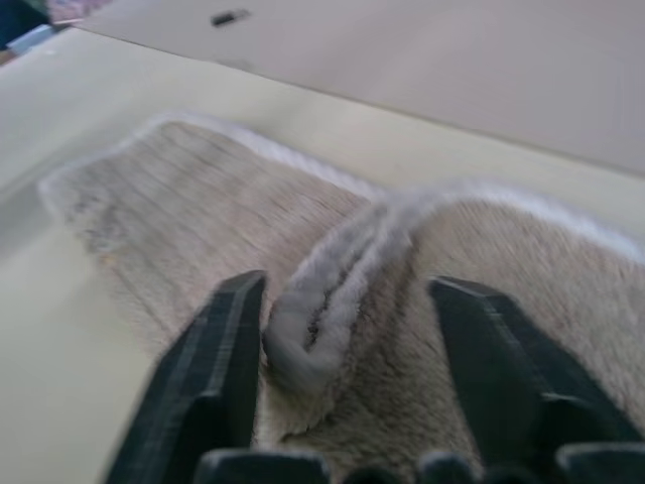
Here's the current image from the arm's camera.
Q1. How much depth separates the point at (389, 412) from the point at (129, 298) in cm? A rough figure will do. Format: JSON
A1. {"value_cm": 6}

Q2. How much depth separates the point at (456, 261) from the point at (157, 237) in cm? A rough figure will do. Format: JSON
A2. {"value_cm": 5}

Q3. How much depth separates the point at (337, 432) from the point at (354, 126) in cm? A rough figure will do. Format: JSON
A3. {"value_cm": 11}

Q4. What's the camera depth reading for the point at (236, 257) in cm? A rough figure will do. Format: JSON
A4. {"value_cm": 15}

